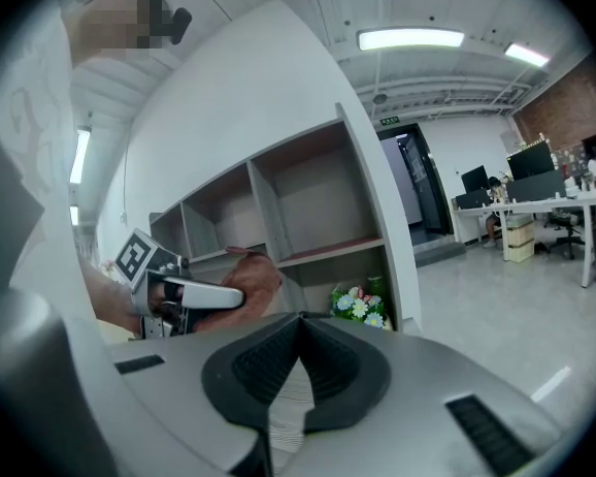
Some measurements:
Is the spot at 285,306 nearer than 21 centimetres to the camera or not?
Nope.
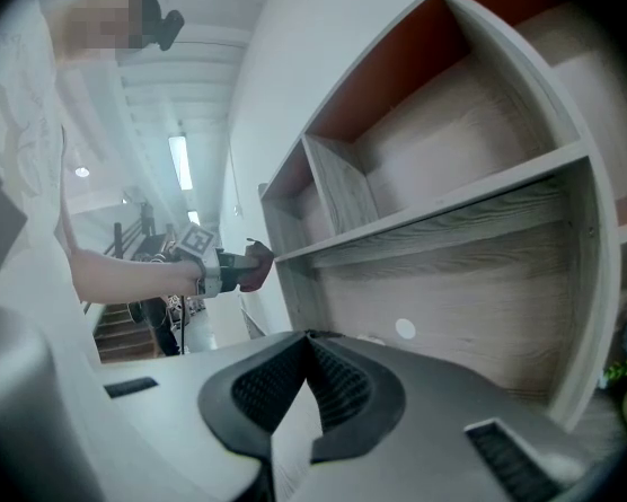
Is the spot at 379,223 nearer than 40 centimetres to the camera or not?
Yep.
